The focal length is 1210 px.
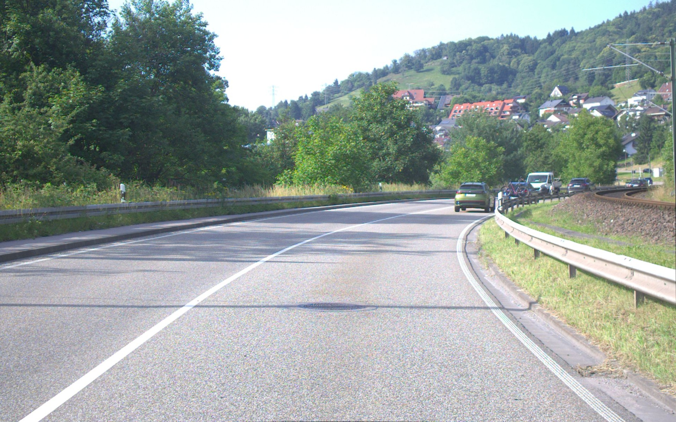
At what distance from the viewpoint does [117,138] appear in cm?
4226

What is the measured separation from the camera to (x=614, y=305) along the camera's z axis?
13.4 m

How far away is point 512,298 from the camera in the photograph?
16.8m

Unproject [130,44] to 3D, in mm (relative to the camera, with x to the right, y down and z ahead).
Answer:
(-7488, -5886, 44088)

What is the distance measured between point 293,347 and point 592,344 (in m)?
2.86

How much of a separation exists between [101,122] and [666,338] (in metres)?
34.0

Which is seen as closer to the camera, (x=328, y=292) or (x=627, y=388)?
(x=627, y=388)

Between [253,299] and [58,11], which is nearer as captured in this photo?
[253,299]

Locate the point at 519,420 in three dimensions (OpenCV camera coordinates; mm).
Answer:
(1238, 1432, 8145)

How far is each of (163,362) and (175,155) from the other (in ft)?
130

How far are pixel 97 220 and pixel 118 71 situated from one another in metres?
13.4

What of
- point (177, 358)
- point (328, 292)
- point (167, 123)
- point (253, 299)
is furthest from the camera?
point (167, 123)

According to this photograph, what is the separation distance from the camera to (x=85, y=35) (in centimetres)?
4346

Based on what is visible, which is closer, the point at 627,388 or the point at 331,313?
the point at 627,388

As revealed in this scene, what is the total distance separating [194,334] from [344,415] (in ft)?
14.1

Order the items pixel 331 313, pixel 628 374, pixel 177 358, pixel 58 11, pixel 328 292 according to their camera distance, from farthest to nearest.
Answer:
pixel 58 11 > pixel 328 292 > pixel 331 313 > pixel 177 358 > pixel 628 374

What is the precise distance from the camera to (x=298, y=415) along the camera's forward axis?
8120 millimetres

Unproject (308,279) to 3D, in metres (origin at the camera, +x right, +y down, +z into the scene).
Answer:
(-0.42, 1.14, 19.03)

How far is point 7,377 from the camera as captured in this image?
30.7ft

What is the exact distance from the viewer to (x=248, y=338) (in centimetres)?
1194

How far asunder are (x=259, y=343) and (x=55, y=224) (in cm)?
1813

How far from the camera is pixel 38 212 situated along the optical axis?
27.6 m

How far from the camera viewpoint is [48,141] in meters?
37.4
